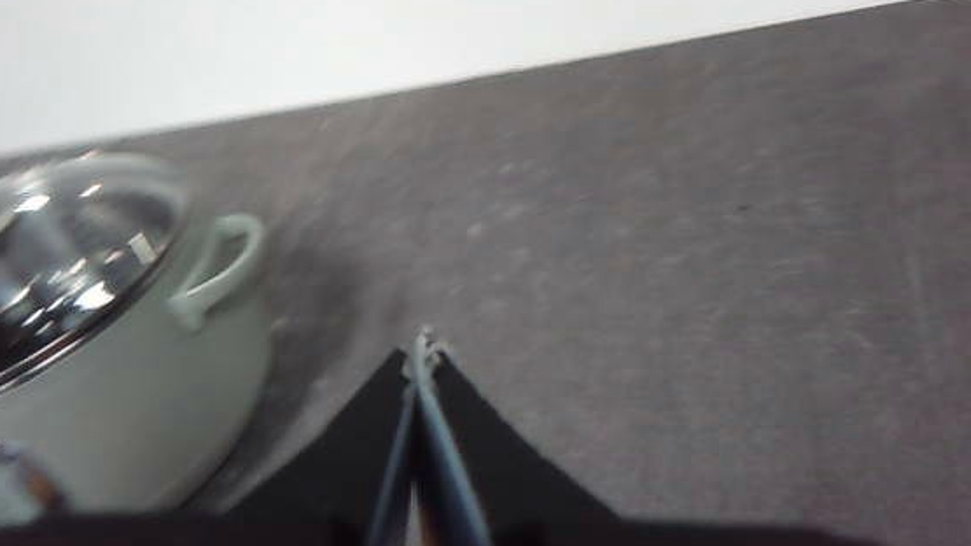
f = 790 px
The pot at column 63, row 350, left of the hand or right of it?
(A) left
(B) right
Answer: A
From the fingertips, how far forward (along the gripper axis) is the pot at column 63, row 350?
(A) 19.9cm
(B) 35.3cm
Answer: A
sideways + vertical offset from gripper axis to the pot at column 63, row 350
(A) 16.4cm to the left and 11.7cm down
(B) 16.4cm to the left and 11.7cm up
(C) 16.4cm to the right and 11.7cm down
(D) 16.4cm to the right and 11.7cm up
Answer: A
